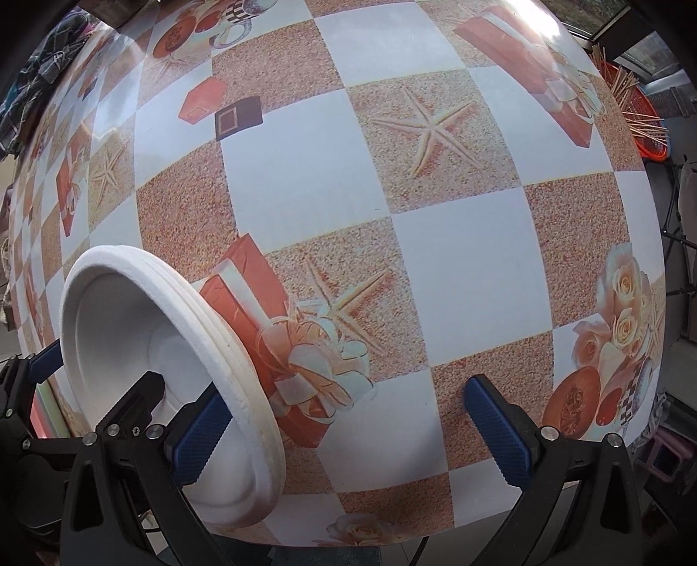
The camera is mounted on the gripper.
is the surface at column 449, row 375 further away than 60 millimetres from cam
Yes.
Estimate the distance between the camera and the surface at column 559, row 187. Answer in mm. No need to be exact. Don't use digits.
Eighty-seven millimetres.
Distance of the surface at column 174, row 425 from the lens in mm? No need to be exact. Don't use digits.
Sixty-seven millimetres.
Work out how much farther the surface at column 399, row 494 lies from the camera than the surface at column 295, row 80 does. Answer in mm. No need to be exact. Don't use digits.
Twenty-four millimetres.
